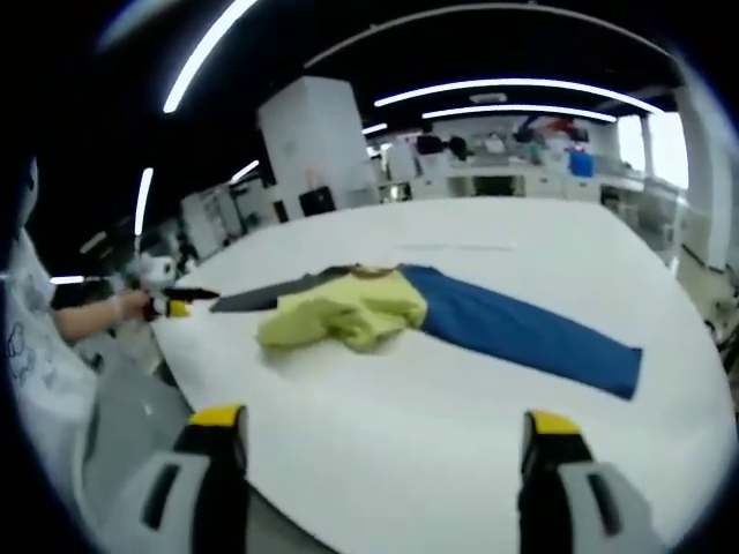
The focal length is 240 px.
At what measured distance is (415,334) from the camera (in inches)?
12.89

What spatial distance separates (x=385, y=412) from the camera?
0.232 metres

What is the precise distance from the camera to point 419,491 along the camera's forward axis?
15.1cm

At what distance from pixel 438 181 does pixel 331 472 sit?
255.3cm

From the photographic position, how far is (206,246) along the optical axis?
477.5 centimetres

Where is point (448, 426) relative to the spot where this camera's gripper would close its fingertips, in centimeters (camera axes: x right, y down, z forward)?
(5.4, 6.7, 7.3)

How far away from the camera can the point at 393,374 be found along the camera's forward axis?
0.275m

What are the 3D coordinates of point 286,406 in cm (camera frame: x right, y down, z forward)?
(-11.4, 13.5, 26.2)

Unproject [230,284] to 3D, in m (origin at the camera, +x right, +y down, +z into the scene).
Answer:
(-0.532, -0.047, 0.748)

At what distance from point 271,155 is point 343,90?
1.454 meters

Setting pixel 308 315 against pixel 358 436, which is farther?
pixel 308 315

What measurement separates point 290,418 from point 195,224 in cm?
635.5

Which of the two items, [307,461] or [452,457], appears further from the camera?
[307,461]

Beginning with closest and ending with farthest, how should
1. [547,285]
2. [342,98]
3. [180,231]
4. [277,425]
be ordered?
[277,425], [547,285], [342,98], [180,231]

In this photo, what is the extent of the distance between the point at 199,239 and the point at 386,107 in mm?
5459

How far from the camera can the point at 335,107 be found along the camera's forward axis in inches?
99.98

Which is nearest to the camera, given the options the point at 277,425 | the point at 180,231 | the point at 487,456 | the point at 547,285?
the point at 487,456

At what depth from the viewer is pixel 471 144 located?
4689 mm

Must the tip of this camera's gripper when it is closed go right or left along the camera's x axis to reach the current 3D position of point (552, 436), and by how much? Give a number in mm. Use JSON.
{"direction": "right", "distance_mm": 57}

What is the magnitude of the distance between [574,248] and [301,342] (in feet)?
1.967

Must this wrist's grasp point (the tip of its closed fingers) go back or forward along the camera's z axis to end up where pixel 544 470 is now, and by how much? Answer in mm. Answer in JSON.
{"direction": "back", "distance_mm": 76}

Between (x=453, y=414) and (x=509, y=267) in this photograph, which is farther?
(x=509, y=267)

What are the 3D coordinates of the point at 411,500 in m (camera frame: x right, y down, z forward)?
(0.026, 0.166, 0.146)

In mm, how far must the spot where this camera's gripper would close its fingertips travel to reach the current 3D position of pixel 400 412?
118

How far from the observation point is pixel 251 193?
4873mm

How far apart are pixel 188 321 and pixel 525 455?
0.822 metres

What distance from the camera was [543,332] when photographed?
25.8 cm
